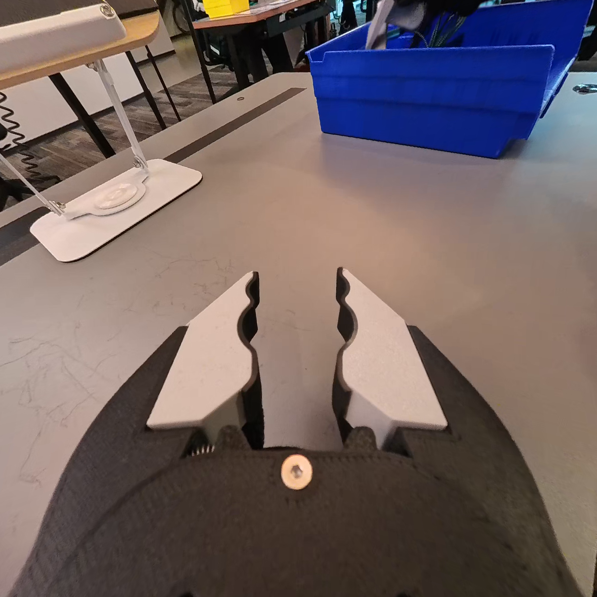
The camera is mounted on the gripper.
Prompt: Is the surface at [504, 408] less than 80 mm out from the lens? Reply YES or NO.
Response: NO

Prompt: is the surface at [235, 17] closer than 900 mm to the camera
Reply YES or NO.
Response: NO

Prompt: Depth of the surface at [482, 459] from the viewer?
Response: around 54 mm

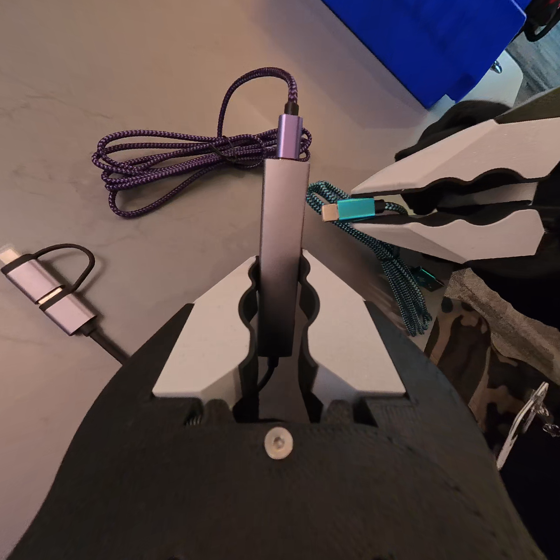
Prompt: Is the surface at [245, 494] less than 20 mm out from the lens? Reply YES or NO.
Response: NO

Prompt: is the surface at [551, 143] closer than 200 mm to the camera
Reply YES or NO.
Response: YES

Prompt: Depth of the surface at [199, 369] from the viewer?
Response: around 68 mm

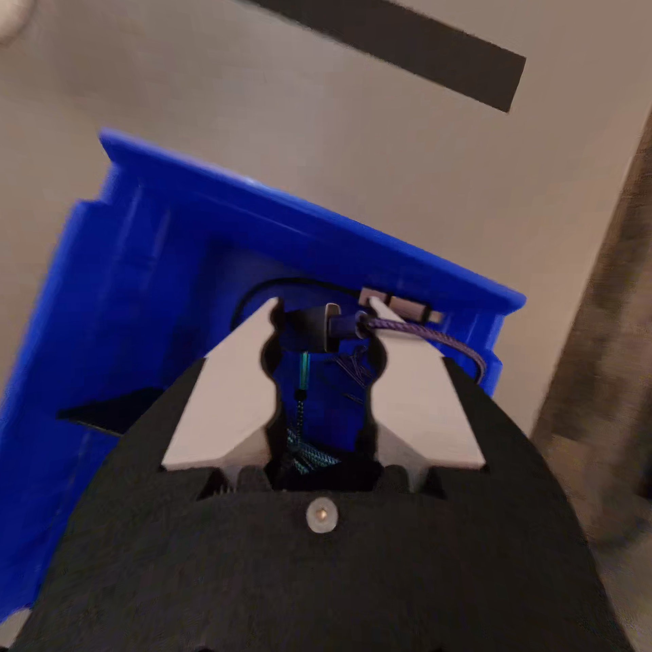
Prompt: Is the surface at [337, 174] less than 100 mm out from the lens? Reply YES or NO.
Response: NO

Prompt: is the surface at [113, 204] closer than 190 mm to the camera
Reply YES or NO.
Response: YES

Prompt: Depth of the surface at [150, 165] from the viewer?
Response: around 133 mm

